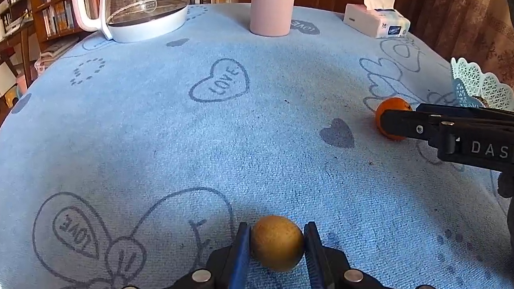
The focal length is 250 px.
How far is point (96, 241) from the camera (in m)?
0.11
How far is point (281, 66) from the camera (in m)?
0.27
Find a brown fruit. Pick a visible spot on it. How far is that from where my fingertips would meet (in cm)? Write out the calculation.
Where the fingertips would meet: at (277, 230), depth ≈ 13.1 cm
Brown fruit: at (277, 243), depth ≈ 11.0 cm
Forward = object depth − fingertip depth = 11.0 − 13.1 = -2.1 cm
Right of the fingertips ≈ 0.0 cm
Down from the fingertips ≈ 0.1 cm
Straight-line distance = √(forward² + right² + down²) = √((-2.1)² + 0.0² + 0.1²) = 2.1 cm
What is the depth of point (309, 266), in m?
0.10
